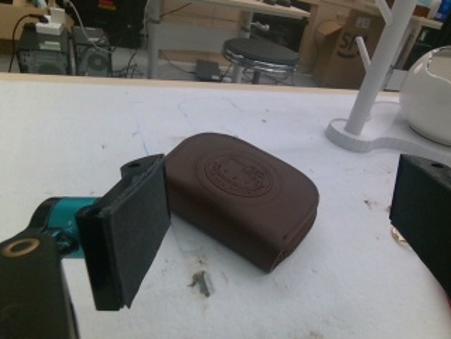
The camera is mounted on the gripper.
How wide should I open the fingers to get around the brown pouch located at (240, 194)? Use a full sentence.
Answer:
The width across the brown pouch located at (240, 194) works out to 10.6 cm.
